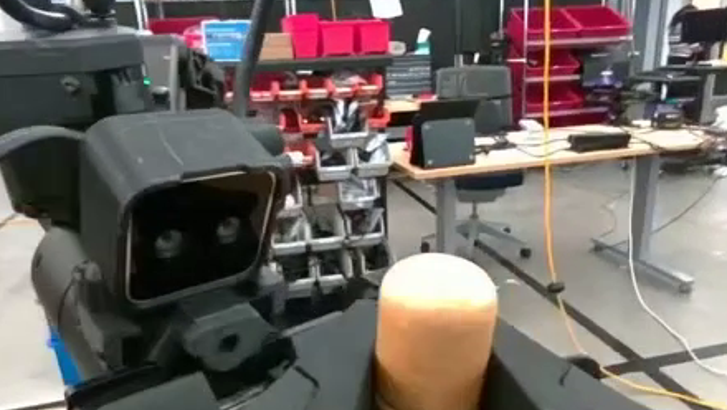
> Find the depth of point x=655, y=166.
2.82 m.
> How much more distant than point x=473, y=197 is point x=587, y=195?
1.31 m.
> Please identify which of point x=109, y=214 and point x=334, y=146 is nearest the camera.
Point x=109, y=214.
> Is point x=585, y=12 at a shallower depth than point x=529, y=266? (Y/N)
N.
> Estimate the real-world distance between point x=585, y=12 and point x=655, y=166.
2.85 m.
> distance from point x=109, y=214 to point x=473, y=197?
3.10 m.
> How long would a straight line from point x=587, y=195 to point x=334, y=146 be?
3.05 m.
